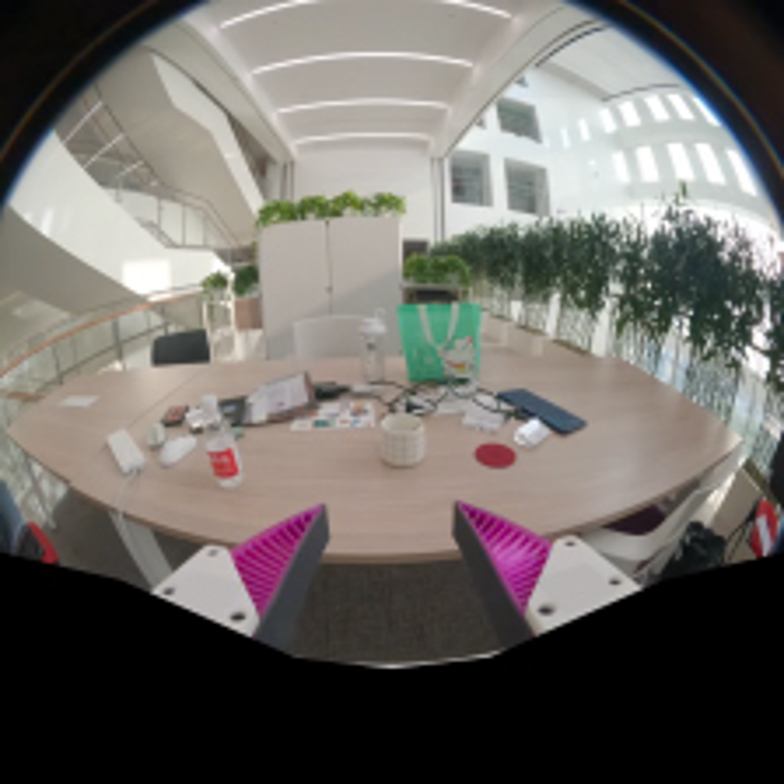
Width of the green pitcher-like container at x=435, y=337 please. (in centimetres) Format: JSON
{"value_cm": 22.5}
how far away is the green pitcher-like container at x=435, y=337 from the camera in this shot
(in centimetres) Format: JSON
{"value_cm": 91.2}
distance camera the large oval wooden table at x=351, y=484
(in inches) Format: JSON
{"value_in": 20.6}
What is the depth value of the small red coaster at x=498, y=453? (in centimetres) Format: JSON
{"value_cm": 59.9}
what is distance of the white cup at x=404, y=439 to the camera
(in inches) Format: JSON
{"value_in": 21.8}
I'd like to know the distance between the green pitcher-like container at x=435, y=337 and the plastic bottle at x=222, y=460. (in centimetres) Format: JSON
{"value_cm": 67.8}
